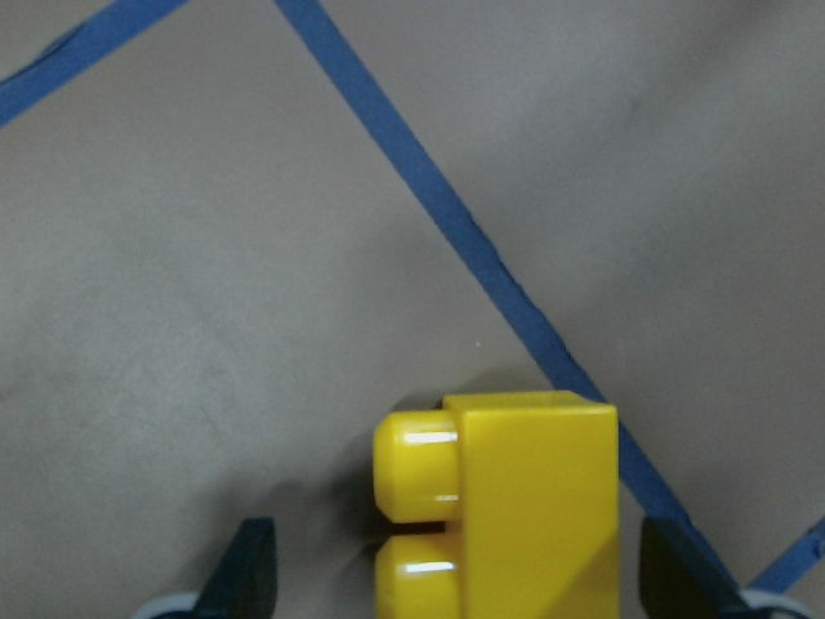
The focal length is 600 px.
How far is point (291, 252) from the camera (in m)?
0.163
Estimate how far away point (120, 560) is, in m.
0.157
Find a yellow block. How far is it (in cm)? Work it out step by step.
Position in the image: (517, 470)
Opposite edges: (379, 505), (616, 505)
Apparent span = 616 − 379 = 237 px
Actual span ≈ 5.7 cm
Depth = focal length × actual span ÷ apparent span = 600 × 5.7 ÷ 237 = 14.4 cm
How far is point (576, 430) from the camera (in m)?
0.141
